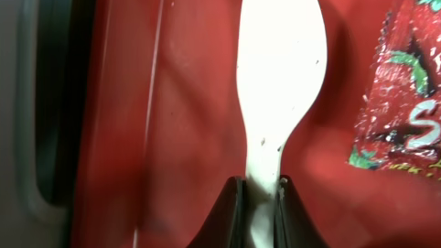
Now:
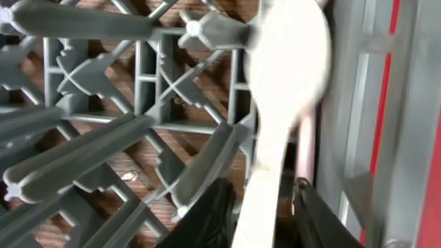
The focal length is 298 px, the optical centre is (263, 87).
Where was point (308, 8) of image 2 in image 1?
out of view
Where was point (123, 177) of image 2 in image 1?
out of view
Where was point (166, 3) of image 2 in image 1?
out of view
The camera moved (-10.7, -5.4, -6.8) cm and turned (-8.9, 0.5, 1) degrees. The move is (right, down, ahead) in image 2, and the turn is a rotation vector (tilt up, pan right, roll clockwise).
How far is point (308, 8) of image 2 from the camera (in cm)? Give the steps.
Same point in image 1: out of view, so can't triangulate
Depth ≈ 13.4 cm
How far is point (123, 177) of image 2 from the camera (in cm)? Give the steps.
Same point in image 1: out of view, so can't triangulate
Depth ≈ 18.1 cm
